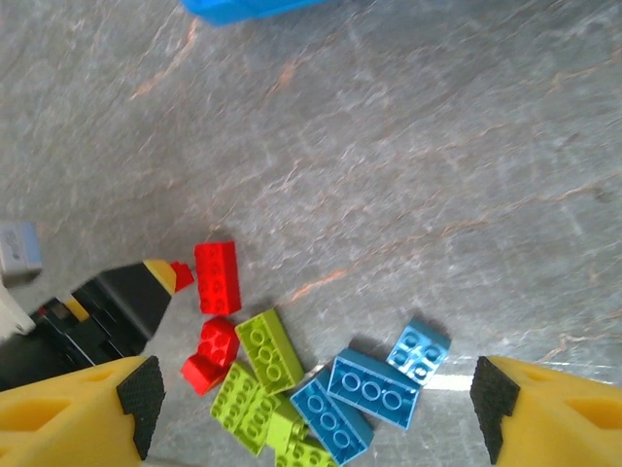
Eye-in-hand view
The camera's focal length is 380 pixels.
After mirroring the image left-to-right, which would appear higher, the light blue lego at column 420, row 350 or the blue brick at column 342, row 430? the light blue lego
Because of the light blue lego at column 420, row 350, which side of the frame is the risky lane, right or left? right
